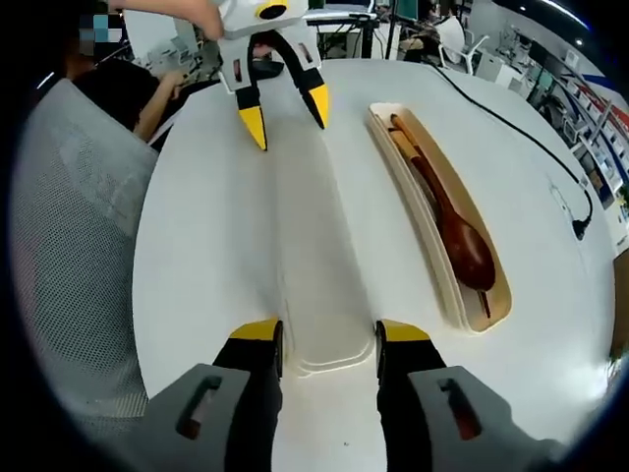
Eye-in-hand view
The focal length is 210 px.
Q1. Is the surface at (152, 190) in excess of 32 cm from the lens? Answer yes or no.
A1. No

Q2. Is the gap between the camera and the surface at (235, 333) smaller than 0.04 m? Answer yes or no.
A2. No

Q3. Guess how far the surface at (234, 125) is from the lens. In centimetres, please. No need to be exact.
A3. 23 cm

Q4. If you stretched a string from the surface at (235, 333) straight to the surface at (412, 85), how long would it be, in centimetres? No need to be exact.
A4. 44 cm

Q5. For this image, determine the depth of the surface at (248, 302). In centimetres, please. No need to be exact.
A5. 13 cm

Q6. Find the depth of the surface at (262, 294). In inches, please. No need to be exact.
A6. 5 in

